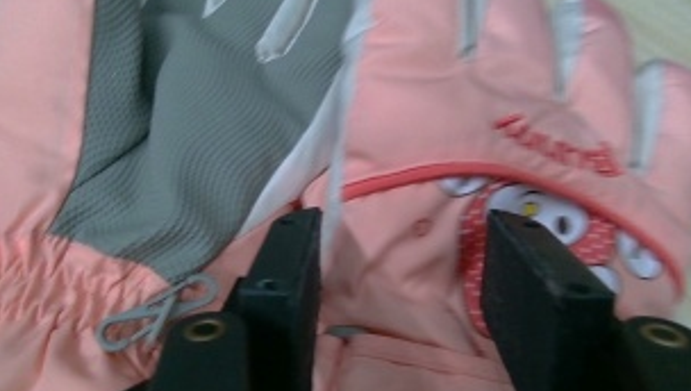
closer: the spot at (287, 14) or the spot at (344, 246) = The spot at (344, 246).
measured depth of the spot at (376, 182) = 10.9 cm.
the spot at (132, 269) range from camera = 12.3 cm.
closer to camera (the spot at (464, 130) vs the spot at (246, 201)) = The spot at (464, 130).
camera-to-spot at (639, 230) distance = 10.8 cm.
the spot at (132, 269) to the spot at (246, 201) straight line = 3.4 cm.
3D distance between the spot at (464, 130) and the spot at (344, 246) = 3.9 cm.
